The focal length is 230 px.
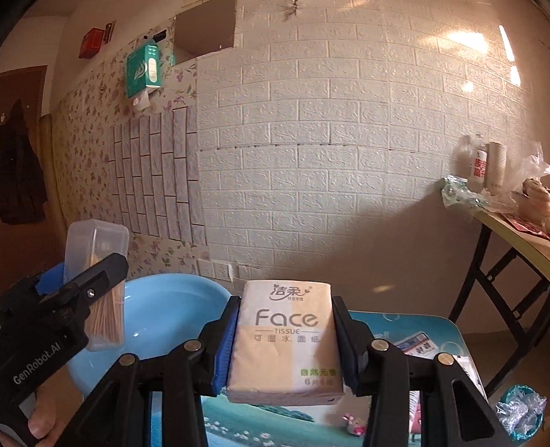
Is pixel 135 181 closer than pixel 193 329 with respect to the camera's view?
No

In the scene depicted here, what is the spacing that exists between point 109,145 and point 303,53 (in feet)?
3.515

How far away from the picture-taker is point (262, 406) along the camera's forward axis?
21.7cm

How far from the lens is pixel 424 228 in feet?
2.250

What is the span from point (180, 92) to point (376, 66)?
2.422 feet

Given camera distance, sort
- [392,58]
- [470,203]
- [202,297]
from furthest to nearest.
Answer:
[392,58] > [470,203] > [202,297]

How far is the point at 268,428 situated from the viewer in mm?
186

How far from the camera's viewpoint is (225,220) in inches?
35.61

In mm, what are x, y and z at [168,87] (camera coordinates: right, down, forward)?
(-457, -589, 779)

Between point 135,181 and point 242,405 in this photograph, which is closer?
point 242,405

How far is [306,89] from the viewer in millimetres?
660

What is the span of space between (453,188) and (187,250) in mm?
1058

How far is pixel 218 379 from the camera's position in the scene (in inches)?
2.47

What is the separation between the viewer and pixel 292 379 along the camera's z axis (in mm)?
72

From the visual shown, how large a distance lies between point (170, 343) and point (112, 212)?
3.839 ft

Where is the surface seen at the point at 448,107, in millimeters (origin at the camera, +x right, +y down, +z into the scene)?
(564, -403, 527)

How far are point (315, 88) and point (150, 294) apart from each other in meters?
0.728

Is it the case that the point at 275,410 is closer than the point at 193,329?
Yes

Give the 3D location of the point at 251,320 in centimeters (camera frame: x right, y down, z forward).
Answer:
(-1.1, 4.3, 9.6)

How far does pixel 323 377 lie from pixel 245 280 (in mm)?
933

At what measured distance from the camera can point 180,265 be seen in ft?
3.507

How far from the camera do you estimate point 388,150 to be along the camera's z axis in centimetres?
65.0

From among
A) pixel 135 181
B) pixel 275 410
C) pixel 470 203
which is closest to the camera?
pixel 275 410
